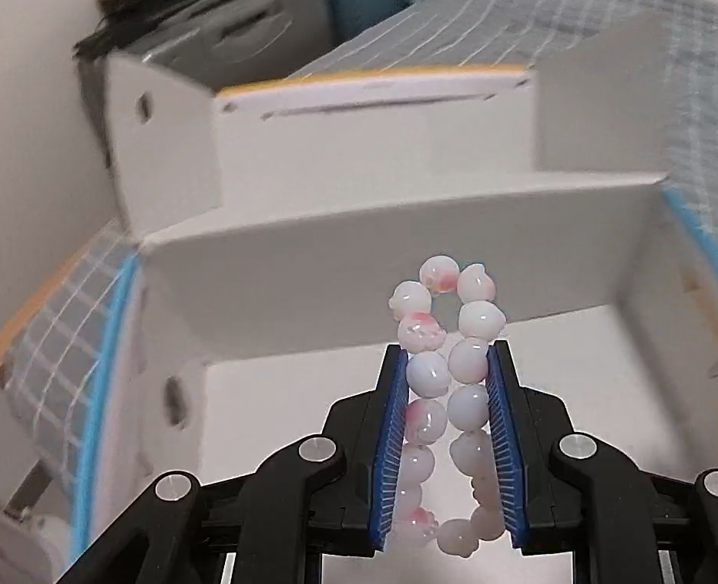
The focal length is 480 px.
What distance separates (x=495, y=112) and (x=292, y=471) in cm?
46.3

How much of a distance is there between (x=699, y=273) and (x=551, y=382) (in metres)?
0.12

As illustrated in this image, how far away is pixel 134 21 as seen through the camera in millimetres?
614

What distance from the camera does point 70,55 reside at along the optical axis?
25.94 inches

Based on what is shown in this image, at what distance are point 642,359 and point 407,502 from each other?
0.27 metres

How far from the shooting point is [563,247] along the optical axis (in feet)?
0.94

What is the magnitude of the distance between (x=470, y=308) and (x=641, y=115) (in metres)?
0.25

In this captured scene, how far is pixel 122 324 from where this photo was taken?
23.1 cm

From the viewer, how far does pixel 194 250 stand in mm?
266

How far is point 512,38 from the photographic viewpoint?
0.75m

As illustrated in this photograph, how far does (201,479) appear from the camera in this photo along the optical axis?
0.936 ft

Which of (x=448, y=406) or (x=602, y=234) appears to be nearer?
(x=448, y=406)

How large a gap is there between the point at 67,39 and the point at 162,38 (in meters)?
0.24

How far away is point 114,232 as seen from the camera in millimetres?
462

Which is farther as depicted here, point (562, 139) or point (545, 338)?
point (562, 139)

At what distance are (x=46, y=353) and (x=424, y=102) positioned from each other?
1.468ft

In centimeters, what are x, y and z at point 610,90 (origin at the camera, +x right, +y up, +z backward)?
(19.0, 15.4, -30.3)

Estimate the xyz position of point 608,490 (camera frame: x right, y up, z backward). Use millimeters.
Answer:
(37, -32, -62)

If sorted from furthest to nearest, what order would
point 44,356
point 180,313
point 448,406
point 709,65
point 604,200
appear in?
1. point 709,65
2. point 44,356
3. point 180,313
4. point 604,200
5. point 448,406

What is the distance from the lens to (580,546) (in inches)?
2.41

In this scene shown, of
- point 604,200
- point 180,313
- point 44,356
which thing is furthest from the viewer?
point 44,356

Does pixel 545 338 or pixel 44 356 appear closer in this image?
pixel 545 338

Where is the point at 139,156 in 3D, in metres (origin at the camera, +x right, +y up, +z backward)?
(-0.146, 0.083, -0.276)
